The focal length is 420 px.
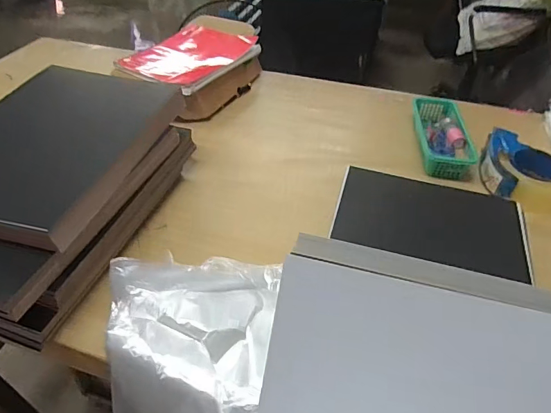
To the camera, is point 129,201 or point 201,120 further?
point 201,120

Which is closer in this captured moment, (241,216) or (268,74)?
(241,216)

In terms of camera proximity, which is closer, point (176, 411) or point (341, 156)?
point (176, 411)

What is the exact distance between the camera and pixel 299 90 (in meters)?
1.075

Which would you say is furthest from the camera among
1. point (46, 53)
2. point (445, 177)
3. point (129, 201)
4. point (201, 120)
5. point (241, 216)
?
point (46, 53)

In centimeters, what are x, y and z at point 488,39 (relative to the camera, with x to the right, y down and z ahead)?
(118.7, -94.0, 248.7)

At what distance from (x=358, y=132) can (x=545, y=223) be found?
36.7 cm

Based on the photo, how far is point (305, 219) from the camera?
688mm

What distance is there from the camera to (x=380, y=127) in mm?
934

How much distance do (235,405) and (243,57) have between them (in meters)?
0.800

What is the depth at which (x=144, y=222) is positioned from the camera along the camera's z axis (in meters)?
0.661

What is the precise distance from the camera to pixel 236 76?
100.4cm

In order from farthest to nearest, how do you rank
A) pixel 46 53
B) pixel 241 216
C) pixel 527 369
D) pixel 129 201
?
pixel 46 53, pixel 241 216, pixel 129 201, pixel 527 369

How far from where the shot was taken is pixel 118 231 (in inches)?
23.09

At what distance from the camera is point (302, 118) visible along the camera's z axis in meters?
0.952

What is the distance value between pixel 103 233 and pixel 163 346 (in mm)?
176

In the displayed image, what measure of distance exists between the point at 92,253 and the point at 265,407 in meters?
0.290

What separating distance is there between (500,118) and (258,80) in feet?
1.917

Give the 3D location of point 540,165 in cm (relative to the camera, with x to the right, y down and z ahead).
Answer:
(45.5, -7.1, 78.0)

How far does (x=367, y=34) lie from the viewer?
2.551 metres

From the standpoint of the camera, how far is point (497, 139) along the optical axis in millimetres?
819

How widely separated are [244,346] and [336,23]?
2447mm

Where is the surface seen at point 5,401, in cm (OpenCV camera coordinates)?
(-77.8, 56.1, 114.9)
